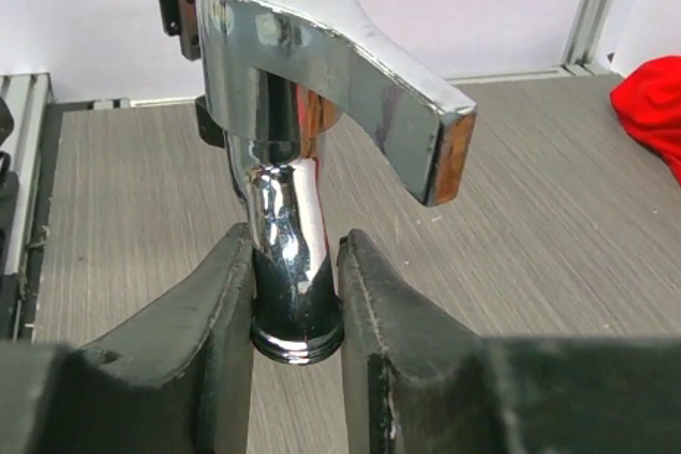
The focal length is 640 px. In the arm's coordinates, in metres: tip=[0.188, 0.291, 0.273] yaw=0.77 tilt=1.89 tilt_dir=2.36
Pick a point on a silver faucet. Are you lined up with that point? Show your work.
Silver faucet: at (300, 60)
Where the gripper would land if it went straight down: (295, 241)
Error right in the image: about -0.002 m
Error up in the image: about -0.023 m (measured in the arm's xy plane; from this camera angle, the point appears above the landing spot)
Image right, in the arm's axes = (cos(yaw), sin(yaw)) = (cos(0.77), sin(0.77)) = (0.718, 0.696)
Image up, in the arm's axes = (-sin(yaw), cos(yaw)) = (-0.696, 0.718)
Move = error right * image right + error up * image up = -0.002 * (0.718, 0.696) + (-0.023) * (-0.696, 0.718) = (0.015, -0.018) m
New position = tip + move = (0.188, 0.291) + (0.015, -0.018) = (0.203, 0.273) m
Distance to move = sqrt(0.015^2 + (-0.018)^2) = 0.023 m
Lined up (within 0.02 m)? 0.023 >= 0.02, so no
